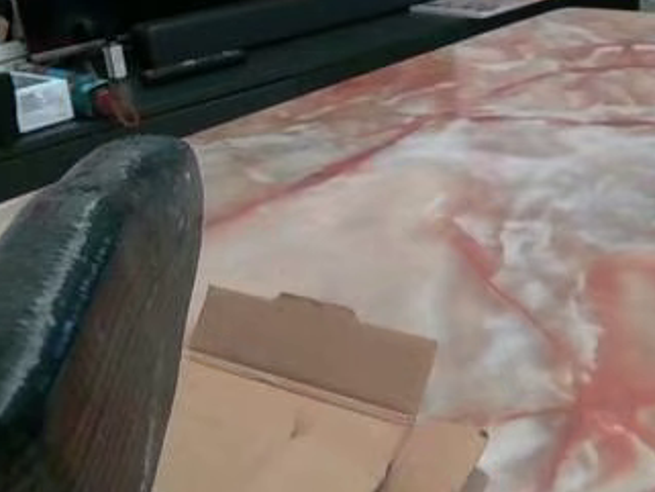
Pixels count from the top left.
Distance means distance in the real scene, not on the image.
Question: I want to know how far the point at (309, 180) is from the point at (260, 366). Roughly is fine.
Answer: Roughly 8 inches.

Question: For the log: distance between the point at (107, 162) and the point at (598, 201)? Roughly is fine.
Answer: Straight line: 15 inches.

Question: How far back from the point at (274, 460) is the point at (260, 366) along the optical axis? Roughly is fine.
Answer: Around 2 inches deeper.

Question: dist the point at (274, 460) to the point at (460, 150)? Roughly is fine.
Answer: Roughly 12 inches in a straight line.

